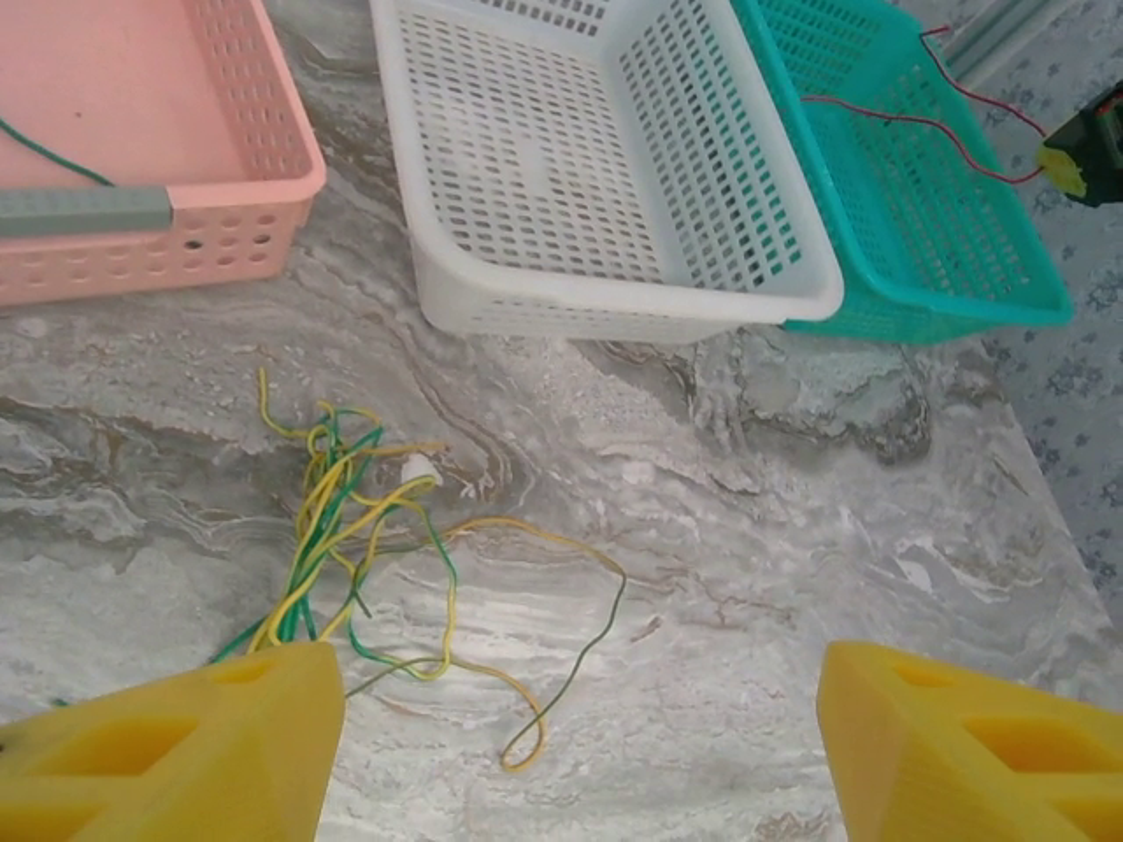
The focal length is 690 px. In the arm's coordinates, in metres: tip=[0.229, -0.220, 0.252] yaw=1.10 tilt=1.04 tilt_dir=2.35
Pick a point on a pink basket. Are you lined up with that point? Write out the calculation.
Pink basket: at (169, 95)
Going straight down, the gripper lands at: (305, 764)
Gap right in the picture ≈ -0.133 m
Gap up in the picture ≈ 0.319 m
Picture right, in the arm's axes = (cos(yaw), sin(yaw)) = (cos(1.10), sin(1.10)) = (0.454, 0.891)
Picture up, in the arm's axes = (-sin(yaw), cos(yaw)) = (-0.891, 0.454)
Move = gap right × picture right + gap up × picture up = -0.133 × (0.454, 0.891) + 0.319 × (-0.891, 0.454) = (-0.345, 0.026) m
New position = tip + move = (0.229, -0.220) + (-0.345, 0.026) = (-0.116, -0.194) m
Length of the move = √((-0.345)² + 0.026²) = 0.346 m
Lined up (within 0.02 m)? 0.346 ≥ 0.02, so no
